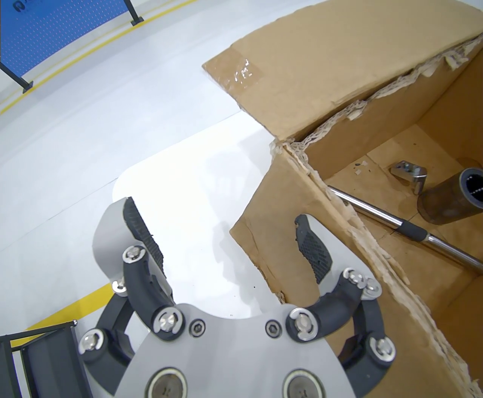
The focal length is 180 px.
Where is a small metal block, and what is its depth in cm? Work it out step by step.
Location: (409, 174)
Edge pixels: (398, 162), (423, 184)
Size in the image = √((423 − 398)² + (184 − 162)²) = 33 px
Physical size ≈ 4.5 cm
Depth = focal length × physical size ÷ size in the image = 180 × 4.5 ÷ 33 = 24.5 cm
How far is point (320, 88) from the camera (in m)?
0.128
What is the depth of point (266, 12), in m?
1.549
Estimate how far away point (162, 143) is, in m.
1.169
